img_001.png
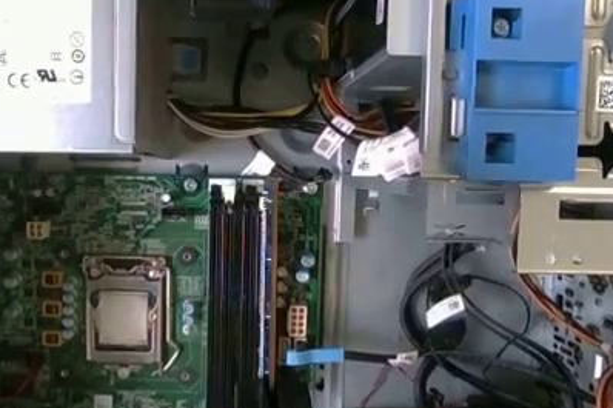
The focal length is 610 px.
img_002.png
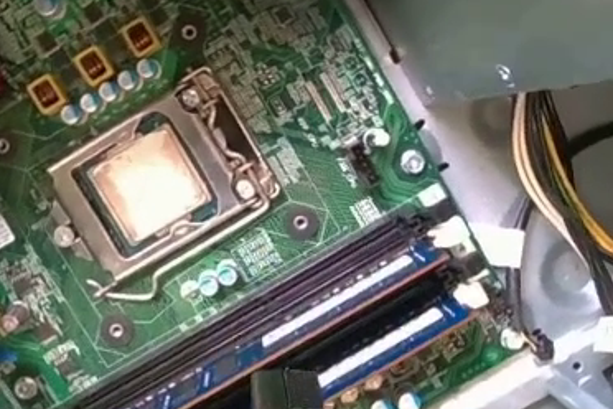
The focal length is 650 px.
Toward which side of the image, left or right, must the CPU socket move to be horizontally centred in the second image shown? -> right
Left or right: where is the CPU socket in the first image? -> left
